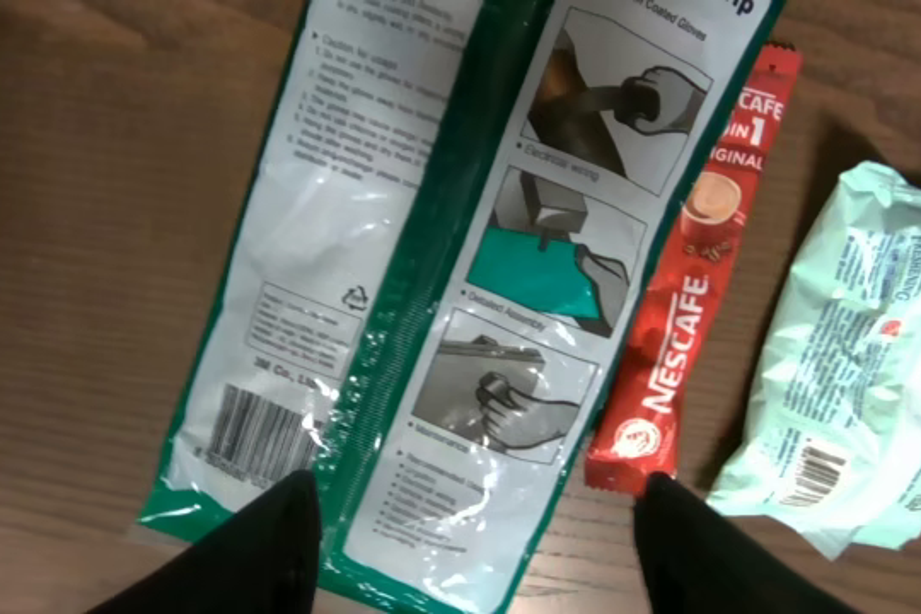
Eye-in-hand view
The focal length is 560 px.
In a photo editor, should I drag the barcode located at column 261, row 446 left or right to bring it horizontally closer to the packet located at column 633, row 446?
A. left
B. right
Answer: B
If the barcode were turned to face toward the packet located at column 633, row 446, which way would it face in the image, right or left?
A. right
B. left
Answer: A
